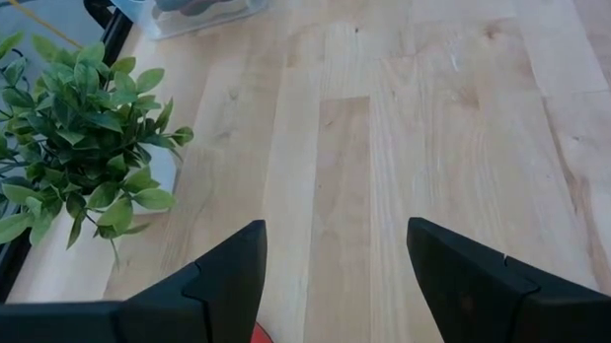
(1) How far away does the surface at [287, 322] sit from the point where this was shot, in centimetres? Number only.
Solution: 23.2
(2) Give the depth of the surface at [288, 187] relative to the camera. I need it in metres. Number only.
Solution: 0.282
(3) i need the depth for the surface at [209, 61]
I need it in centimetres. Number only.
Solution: 38.7
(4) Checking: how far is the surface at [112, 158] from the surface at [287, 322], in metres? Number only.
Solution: 0.175
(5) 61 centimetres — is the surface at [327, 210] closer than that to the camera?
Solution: yes
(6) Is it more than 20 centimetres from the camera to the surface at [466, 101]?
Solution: yes
